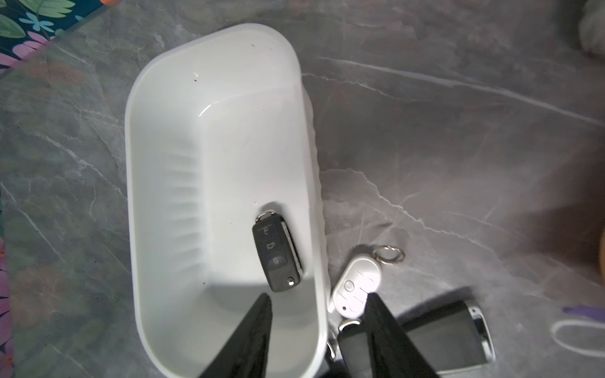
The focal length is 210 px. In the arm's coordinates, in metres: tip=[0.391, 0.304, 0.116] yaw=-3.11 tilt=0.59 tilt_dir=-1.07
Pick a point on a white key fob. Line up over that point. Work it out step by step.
White key fob: pixel (360, 280)
Where the gripper would land: (343, 250)
Error right in the picture ≈ 0.015 m
Error up in the picture ≈ -0.019 m
Picture right, in the arm's axes = (cos(yaw), sin(yaw)) = (cos(-3.11), sin(-3.11)) = (-1.000, -0.032)
Picture up, in the arm's axes = (-sin(yaw), cos(yaw)) = (0.032, -1.000)
Move = error right · picture right + error up · picture up = 0.015 · (-1.000, -0.032) + (-0.019) · (0.032, -1.000) = (-0.016, 0.019) m
New position = tip + move = (0.391, 0.304) + (-0.016, 0.019) = (0.375, 0.323) m
Length of the move = √((-0.016)² + 0.019²) = 0.025 m
Lined up to begin with (within 0.02 m)? 0.025 ≥ 0.02, so no
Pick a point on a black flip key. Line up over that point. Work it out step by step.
Black flip key: pixel (276, 249)
Where the gripper would land: (343, 250)
Error right in the picture ≈ -0.057 m
Error up in the picture ≈ 0.001 m
Picture right, in the arm's axes = (cos(yaw), sin(yaw)) = (cos(-3.11), sin(-3.11)) = (-1.000, -0.032)
Picture up, in the arm's axes = (-sin(yaw), cos(yaw)) = (0.032, -1.000)
Move = error right · picture right + error up · picture up = -0.057 · (-1.000, -0.032) + 0.001 · (0.032, -1.000) = (0.057, 0.001) m
New position = tip + move = (0.391, 0.304) + (0.057, 0.001) = (0.448, 0.305) m
Length of the move = √(0.057² + 0.001²) = 0.057 m
Lined up to begin with (within 0.02 m)? 0.057 ≥ 0.02, so no
